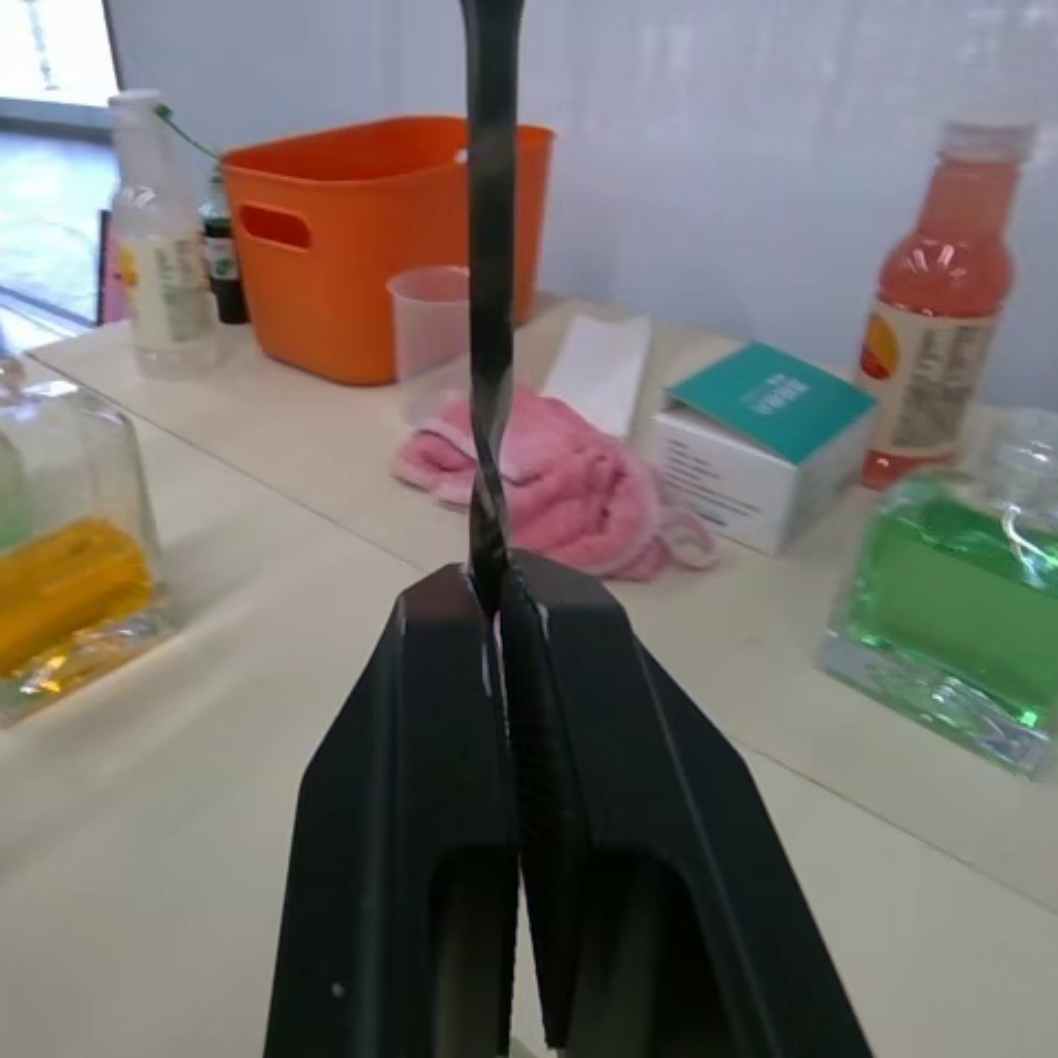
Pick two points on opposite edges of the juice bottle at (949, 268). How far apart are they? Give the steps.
Actual size ~ 19.1 cm
Edges: (876, 488), (998, 123)
Apparent size = sqrt((998 - 876)**2 + (488 - 123)**2) = 385 px
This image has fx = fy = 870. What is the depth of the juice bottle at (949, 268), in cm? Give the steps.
Depth = focal length * actual size / apparent size = 870 * 19.1 / 385 = 43.2 cm
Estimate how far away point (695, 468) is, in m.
0.450
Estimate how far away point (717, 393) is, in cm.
45.4
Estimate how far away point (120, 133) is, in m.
0.590
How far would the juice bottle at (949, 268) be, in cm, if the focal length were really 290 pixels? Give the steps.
Depth = focal length * actual size / apparent size = 290 * 19.1 / 385 = 14.4 cm
